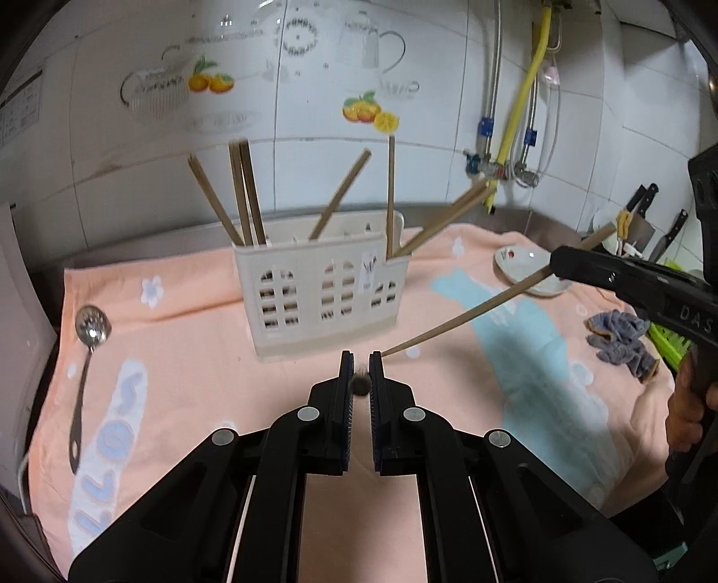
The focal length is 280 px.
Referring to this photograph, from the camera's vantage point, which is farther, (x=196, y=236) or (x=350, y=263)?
(x=196, y=236)

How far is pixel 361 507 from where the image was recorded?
0.174m

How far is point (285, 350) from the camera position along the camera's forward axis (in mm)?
303

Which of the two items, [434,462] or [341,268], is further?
[341,268]

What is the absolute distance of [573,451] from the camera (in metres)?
0.202

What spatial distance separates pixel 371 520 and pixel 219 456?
0.597ft

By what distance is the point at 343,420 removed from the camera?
0.079 metres

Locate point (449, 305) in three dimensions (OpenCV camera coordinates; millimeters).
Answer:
(140, 24, 427)

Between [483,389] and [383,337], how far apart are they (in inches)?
5.70

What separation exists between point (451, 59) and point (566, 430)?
1.963ft

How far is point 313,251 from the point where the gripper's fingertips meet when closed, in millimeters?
143

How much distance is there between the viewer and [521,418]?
0.251 metres

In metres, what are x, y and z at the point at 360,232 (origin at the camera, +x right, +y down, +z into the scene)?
(-0.002, -0.069, 0.331)

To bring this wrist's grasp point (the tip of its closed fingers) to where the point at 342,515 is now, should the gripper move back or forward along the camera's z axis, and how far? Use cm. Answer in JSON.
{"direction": "forward", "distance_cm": 3.6}

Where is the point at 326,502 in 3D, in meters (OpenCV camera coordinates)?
(-0.028, 0.173, 0.175)

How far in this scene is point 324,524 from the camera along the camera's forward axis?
158 mm

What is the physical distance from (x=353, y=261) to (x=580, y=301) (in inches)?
19.36

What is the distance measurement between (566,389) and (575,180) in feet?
1.714

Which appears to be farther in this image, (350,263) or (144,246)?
(144,246)

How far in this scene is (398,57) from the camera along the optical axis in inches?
12.69

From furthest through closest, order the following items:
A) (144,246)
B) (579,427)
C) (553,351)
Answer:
(553,351)
(144,246)
(579,427)

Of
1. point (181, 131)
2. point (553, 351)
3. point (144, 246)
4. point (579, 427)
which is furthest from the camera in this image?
point (553, 351)

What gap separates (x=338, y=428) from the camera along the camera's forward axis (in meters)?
0.075

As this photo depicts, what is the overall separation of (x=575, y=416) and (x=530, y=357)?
0.375ft

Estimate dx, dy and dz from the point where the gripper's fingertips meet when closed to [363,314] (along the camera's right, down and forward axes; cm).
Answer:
(0.2, -0.6, 19.4)

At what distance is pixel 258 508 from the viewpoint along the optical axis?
4.3 cm

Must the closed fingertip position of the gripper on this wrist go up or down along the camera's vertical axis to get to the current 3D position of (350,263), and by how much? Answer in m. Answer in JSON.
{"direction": "up", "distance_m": 0.061}
